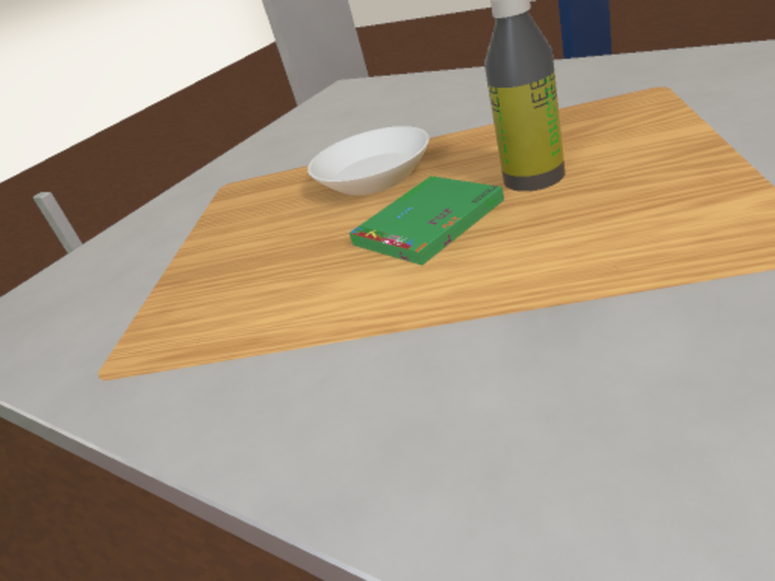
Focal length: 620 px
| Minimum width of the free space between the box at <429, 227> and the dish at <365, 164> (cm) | 2.6 centimeters |
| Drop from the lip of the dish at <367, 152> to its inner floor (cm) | 2.3 centimeters |
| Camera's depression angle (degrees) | 32 deg |
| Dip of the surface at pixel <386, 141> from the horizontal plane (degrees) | 49 deg |
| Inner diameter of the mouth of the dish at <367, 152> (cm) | 12.7 centimeters |
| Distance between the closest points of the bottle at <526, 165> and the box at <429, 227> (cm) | 1.9 centimeters |
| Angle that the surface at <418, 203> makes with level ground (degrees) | 0 deg |
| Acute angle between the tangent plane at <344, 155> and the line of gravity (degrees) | 41 deg |
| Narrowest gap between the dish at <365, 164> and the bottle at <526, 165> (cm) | 8.4 centimeters |
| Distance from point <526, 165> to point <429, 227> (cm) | 10.6 centimeters |
